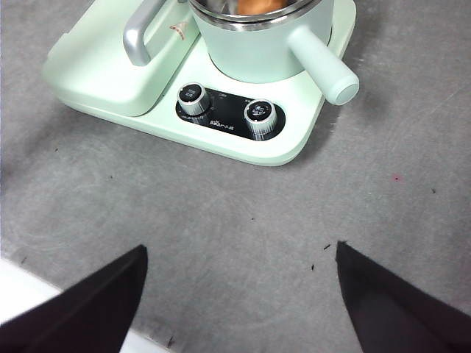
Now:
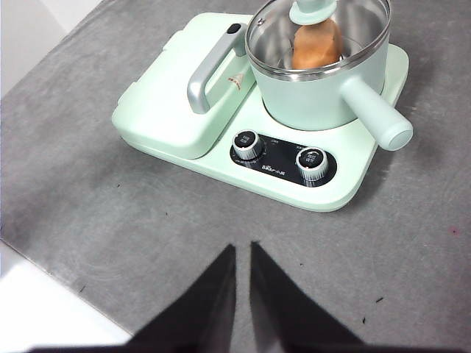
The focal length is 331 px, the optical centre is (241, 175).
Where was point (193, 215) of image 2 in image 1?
[140, 176]
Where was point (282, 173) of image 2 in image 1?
[231, 128]
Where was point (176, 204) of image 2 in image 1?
[122, 166]
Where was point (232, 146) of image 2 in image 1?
[178, 101]
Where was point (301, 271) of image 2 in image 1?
[252, 225]
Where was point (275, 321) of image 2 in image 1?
on the gripper
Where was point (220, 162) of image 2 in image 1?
[165, 119]
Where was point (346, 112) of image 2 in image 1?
[293, 65]
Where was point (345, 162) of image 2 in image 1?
[293, 115]
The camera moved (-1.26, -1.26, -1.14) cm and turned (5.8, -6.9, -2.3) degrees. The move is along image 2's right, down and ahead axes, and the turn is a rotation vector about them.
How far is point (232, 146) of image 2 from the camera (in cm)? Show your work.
In image 1: (178, 101)
Lens distortion: small
With the camera's turn undone = (178, 101) rotated by (-5.8, 6.9, 2.3) degrees = (222, 135)
Disparity in y = 135 - 146 = -11 px
Pixels from centre = 135 - 175 = -40 px
Depth = (focal length * move down - pixels from centre * move ahead) / disparity = (331 * (-1.26) - (-40) * (-1.14)) / (-11) = (-417.06 - 45.6) / (-11) = -462.66 / (-11) = 42.1 cm
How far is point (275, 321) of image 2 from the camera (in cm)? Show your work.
In image 1: it moves with the camera, so can't triangulate
Depth: about 7.5 cm
